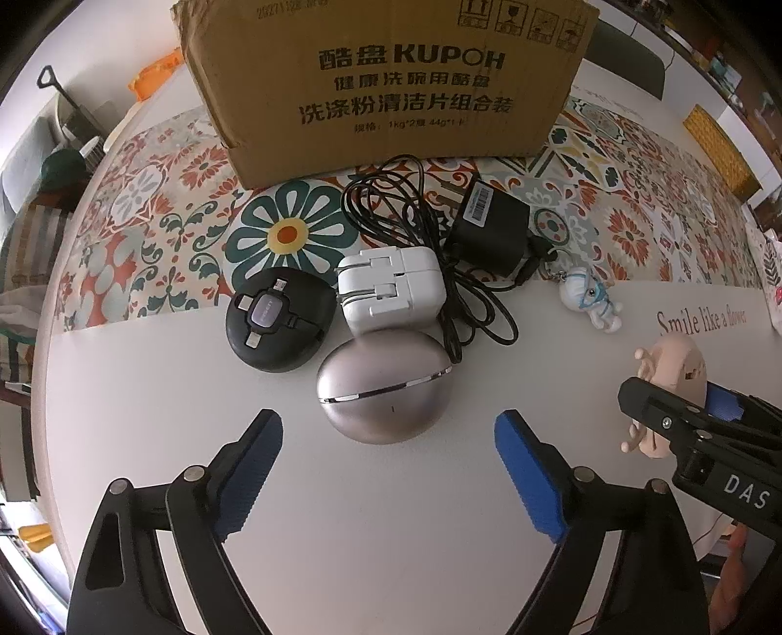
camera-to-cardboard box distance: 115 millimeters
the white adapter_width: 43 millimeters
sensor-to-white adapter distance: 120 millimeters
